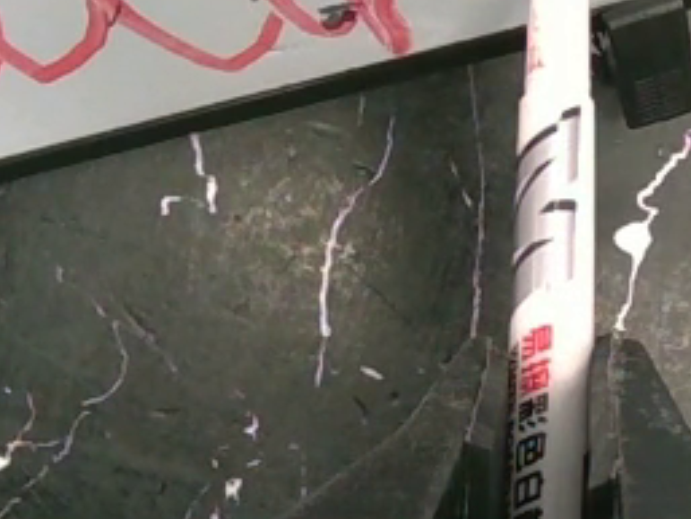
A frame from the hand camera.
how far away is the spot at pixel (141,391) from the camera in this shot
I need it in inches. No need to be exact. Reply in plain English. Approximately 9 in.
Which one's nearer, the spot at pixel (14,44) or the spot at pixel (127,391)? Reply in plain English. The spot at pixel (14,44), I think.
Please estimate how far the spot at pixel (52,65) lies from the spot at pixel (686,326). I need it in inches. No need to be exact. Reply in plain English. 5 in or so.
